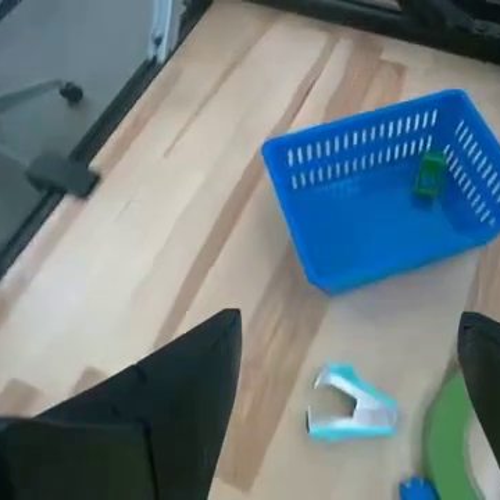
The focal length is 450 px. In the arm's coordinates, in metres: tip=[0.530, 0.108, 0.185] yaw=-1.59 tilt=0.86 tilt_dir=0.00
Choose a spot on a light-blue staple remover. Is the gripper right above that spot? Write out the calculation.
Light-blue staple remover: pixel (353, 403)
Spot straight below the gripper: (336, 428)
Gap right in the image ≈ 0.011 m
Gap up in the image ≈ 0.015 m
Image right, in the arm's axes = (cos(yaw), sin(yaw)) = (cos(-1.59), sin(-1.59)) = (-0.019, -1.000)
Image up, in the arm's axes = (-sin(yaw), cos(yaw)) = (1.000, -0.019)
Move = gap right * image right + gap up * image up = 0.011 * (-0.019, -1.000) + 0.015 * (1.000, -0.019) = (0.015, -0.011) m
New position = tip + move = (0.530, 0.108) + (0.015, -0.011) = (0.545, 0.097) m
Distance to move = sqrt(0.015^2 + (-0.011)^2) = 0.019 m
Lined up (within 0.02 m)? 0.019 < 0.02, so yes
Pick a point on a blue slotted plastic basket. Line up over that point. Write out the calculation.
Blue slotted plastic basket: pixel (399, 188)
Spot straight below the gripper: (336, 428)
Gap right in the image ≈ 0.052 m
Gap up in the image ≈ 0.178 m
Image right, in the arm's axes = (cos(yaw), sin(yaw)) = (cos(-1.59), sin(-1.59)) = (-0.019, -1.000)
Image up, in the arm's axes = (-sin(yaw), cos(yaw)) = (1.000, -0.019)
Move = gap right * image right + gap up * image up = 0.052 * (-0.019, -1.000) + 0.178 * (1.000, -0.019) = (0.177, -0.055) m
New position = tip + move = (0.530, 0.108) + (0.177, -0.055) = (0.707, 0.053) m
Distance to move = sqrt(0.177^2 + (-0.055)^2) = 0.185 m
Lined up before moving (within 0.02 m)? 0.185 >= 0.02, so no
